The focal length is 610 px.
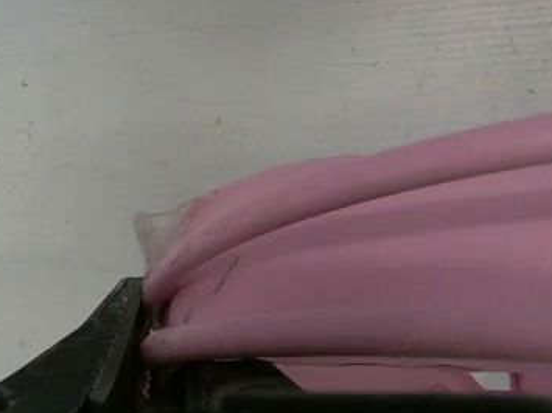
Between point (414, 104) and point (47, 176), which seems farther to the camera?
point (47, 176)

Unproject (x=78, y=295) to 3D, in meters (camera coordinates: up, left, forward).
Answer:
(-0.044, 0.097, 0.290)

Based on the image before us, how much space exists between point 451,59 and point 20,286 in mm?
223

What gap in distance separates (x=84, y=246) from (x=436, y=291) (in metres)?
0.227

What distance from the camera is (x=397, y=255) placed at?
3.65 inches

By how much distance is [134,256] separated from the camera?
0.281 m

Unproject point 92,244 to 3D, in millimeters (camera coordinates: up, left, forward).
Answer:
(-18, 88, 284)

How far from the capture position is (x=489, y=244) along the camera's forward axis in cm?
9.3

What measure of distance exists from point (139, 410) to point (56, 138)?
0.192 metres

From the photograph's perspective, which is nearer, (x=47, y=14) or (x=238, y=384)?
(x=238, y=384)

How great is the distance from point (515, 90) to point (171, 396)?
0.189 meters

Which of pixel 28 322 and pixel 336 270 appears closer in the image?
pixel 336 270

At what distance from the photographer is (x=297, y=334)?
0.302 feet

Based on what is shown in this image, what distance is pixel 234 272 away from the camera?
103 mm

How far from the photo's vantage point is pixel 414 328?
0.285 ft

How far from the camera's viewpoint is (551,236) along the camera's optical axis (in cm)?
9.4

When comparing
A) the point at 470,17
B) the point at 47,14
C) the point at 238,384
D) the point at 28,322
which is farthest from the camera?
the point at 28,322

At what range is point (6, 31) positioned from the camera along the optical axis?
0.271 m

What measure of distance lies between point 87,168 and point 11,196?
0.147ft

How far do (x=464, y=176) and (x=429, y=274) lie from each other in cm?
1.6

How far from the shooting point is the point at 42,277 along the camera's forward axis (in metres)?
0.292

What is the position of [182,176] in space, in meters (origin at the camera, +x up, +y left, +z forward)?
(0.013, 0.042, 0.271)

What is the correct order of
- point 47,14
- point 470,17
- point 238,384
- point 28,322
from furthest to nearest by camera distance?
1. point 28,322
2. point 47,14
3. point 470,17
4. point 238,384
